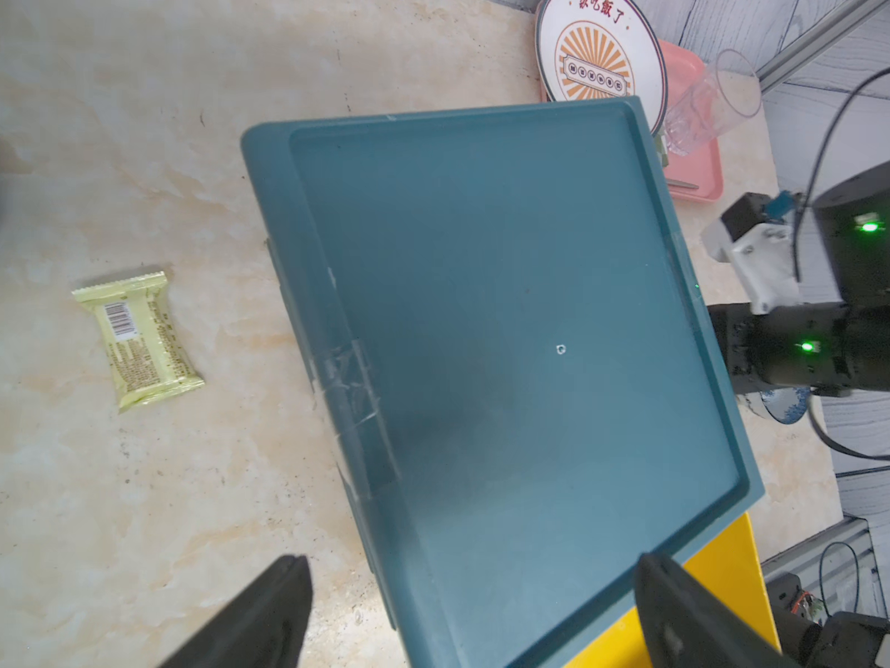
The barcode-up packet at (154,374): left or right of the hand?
left

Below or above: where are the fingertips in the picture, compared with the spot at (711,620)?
above

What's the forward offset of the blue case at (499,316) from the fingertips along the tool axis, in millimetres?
75 mm

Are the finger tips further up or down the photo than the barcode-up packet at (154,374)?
down

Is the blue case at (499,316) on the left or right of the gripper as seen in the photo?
right

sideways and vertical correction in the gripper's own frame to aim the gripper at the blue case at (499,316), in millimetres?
16 mm to the right and 33 mm up

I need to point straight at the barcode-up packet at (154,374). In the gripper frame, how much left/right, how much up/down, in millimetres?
225 mm to the left and 49 mm down

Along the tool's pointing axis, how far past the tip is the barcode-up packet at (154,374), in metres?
0.175 m

